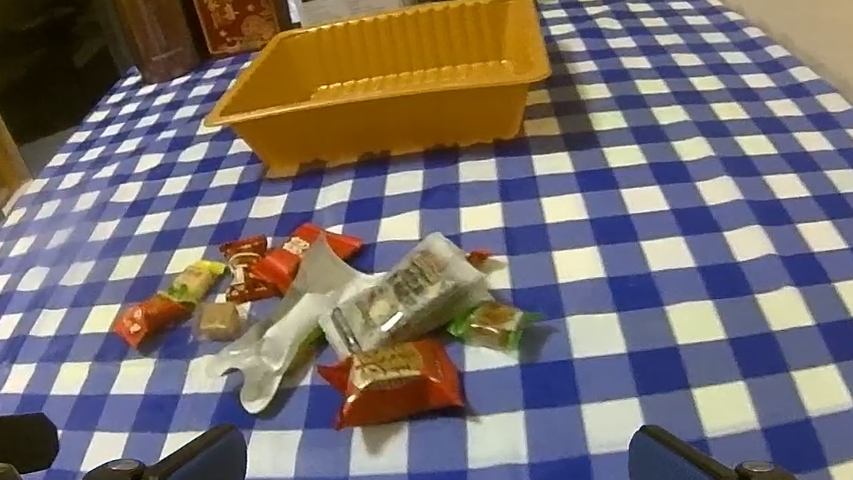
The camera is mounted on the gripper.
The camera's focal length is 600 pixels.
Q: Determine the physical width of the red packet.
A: About 3.6 cm
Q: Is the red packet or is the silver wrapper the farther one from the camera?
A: The silver wrapper
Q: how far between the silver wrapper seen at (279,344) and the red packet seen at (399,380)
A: About 8.2 cm
